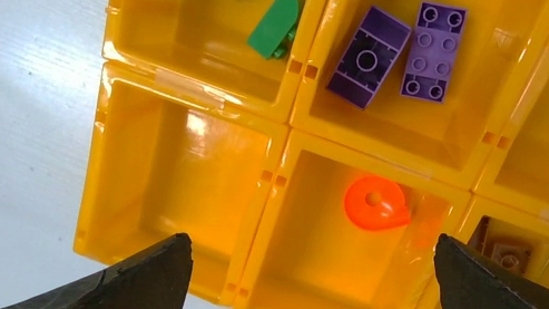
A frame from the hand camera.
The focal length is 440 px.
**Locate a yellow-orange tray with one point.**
(x=286, y=148)

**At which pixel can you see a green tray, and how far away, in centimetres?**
No green tray in this image

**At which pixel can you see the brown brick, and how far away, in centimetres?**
(x=508, y=256), 34.8 cm

